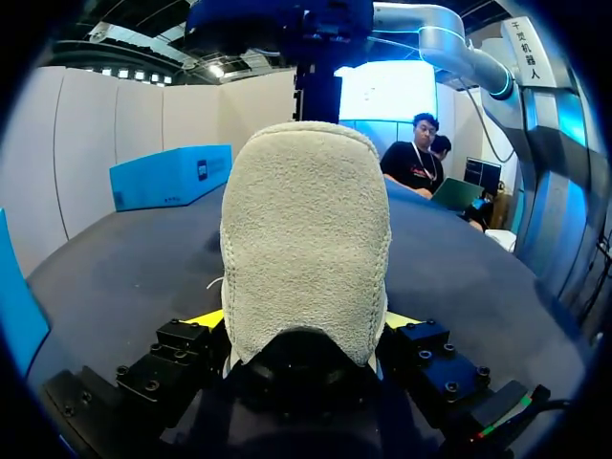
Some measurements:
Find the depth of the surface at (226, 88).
Roughly 2079 millimetres.
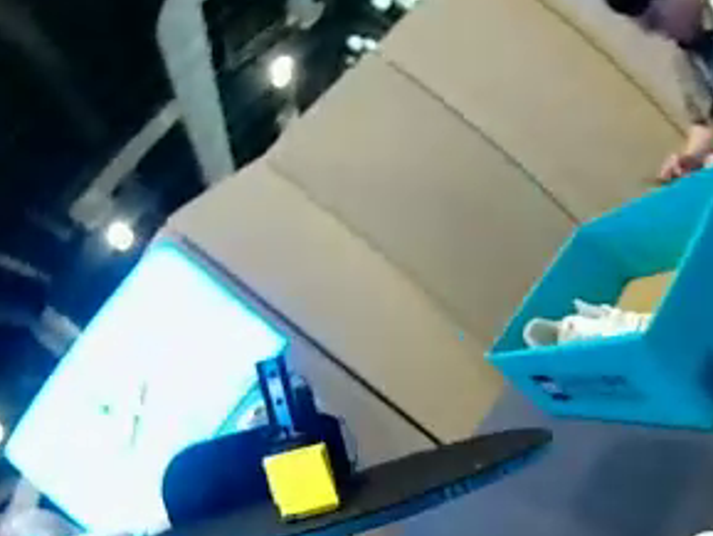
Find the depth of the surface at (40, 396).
Roughly 1657 millimetres.
